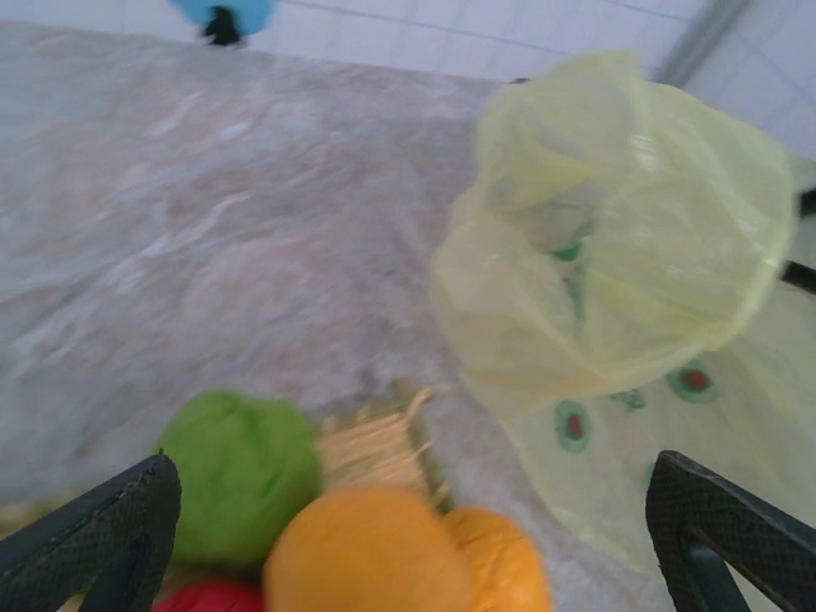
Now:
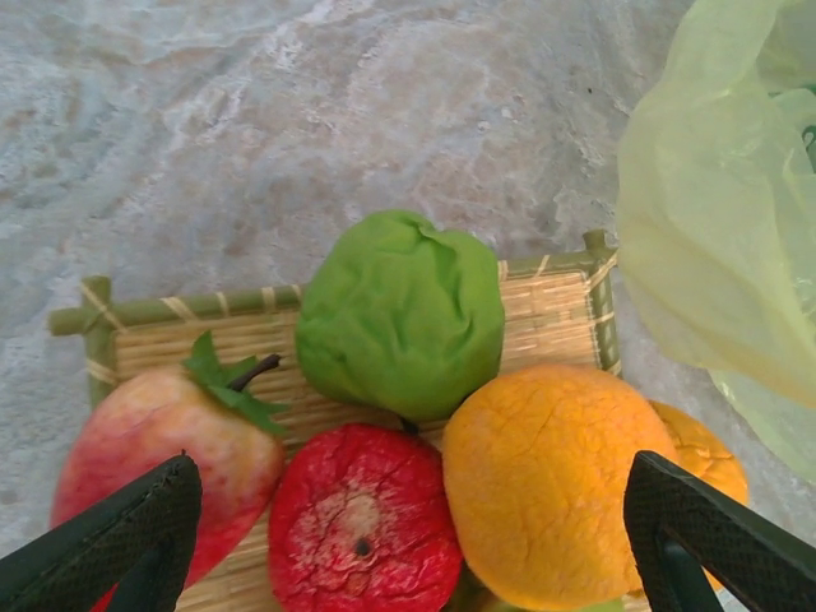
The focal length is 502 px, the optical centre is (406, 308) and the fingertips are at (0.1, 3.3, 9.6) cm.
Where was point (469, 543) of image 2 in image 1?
out of view
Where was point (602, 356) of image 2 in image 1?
[429, 481]
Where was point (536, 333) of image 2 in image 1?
[367, 474]
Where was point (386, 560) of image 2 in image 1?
out of view
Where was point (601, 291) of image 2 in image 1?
[415, 425]
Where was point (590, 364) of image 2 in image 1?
[420, 490]
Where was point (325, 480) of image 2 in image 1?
out of view
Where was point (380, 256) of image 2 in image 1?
[196, 431]
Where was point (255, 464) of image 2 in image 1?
out of view
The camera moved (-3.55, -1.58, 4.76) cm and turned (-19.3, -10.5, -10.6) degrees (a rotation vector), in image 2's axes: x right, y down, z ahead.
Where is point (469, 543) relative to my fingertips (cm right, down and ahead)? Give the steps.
Match in image 1: out of view, so can't triangulate
Depth by eye ≈ 12.7 cm
Right of the camera = (x - centre x) * depth / focal length = (469 - 406) * 12.7 / 502 = 1.6 cm
Down from the camera = (y - centre y) * depth / focal length = (543 - 308) * 12.7 / 502 = 5.9 cm
Offset = (right, down, depth) - fingertips = (1.6, 5.9, 12.7) - (0.1, 3.3, 9.6) = (1.5, 2.6, 3.1) cm
Would closing now pinch that exact spot? no
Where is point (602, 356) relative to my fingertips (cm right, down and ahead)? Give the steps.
Match in image 1: (429, 481)
Lens distortion: small
Corrected for the turn = (429, 481) rotated by (19.3, 10.5, 10.6) degrees = (503, 317)
Disparity in x = 503 - 602 = -99 px
Pixels from centre = 503 - 406 = 97 px
Depth = (focal length * move right - pixels from centre * move ahead) / disparity = (502 * (-3.55) - 97 * 4.76) / (-99) = (-1782.1 - 461.72) / (-99) = -2243.82 / (-99) = 22.7 cm
Right of the camera = (x - centre x) * depth / focal length = (602 - 406) * 22.7 / 502 = 8.9 cm
Down from the camera = (y - centre y) * depth / focal length = (356 - 308) * 22.7 / 502 = 2.2 cm
Offset = (right, down, depth) - fingertips = (8.9, 2.2, 22.7) - (0.1, 3.3, 9.6) = (8.8, -1.1, 13.1) cm
Would closing now pinch that exact spot? no
